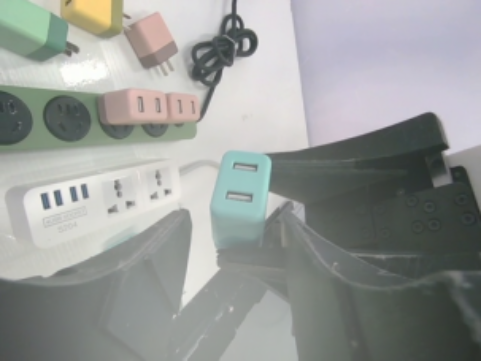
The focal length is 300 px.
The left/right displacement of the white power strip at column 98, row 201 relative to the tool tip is 126 millimeters to the left.
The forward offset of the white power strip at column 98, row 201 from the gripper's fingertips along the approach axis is 67 millimeters.
